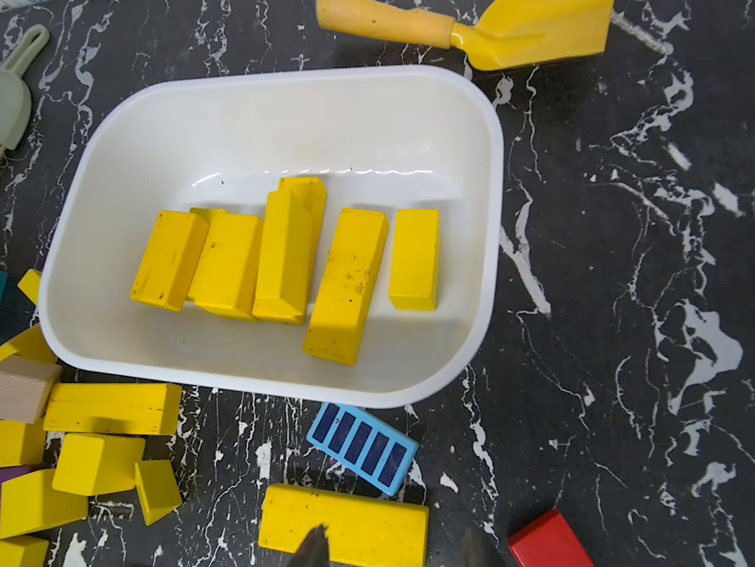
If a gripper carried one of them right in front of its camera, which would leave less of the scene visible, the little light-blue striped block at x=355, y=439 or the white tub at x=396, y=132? the white tub
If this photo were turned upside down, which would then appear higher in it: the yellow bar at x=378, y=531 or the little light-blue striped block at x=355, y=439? the yellow bar
